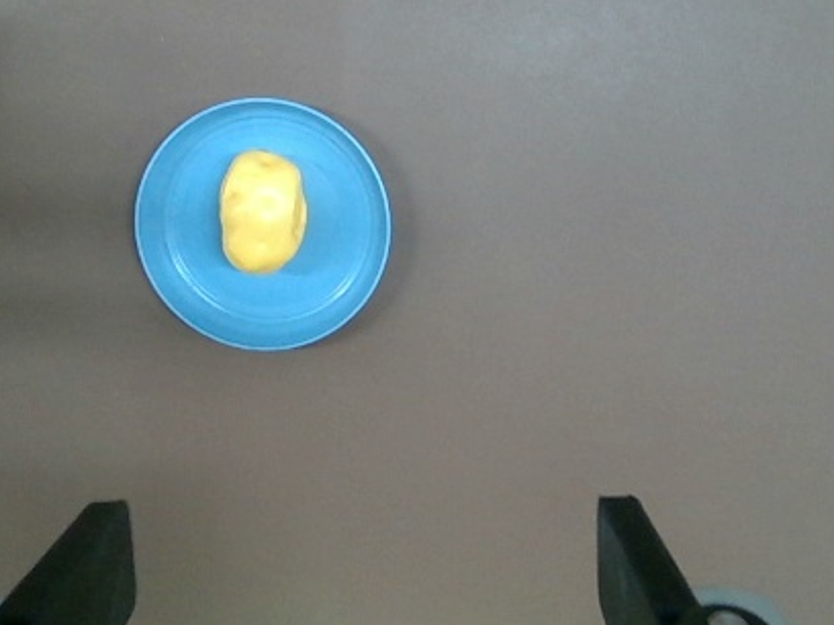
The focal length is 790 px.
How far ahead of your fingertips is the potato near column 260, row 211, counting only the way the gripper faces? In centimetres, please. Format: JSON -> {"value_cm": 42.1}
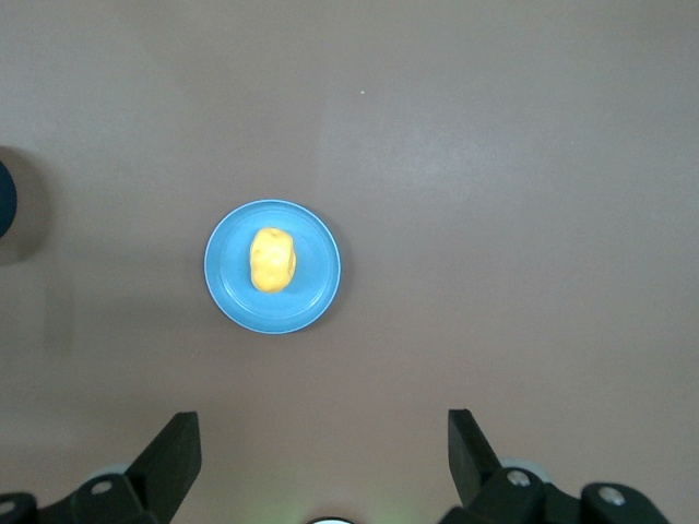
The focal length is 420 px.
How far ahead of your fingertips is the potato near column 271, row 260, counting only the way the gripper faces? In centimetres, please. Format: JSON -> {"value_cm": 42.3}
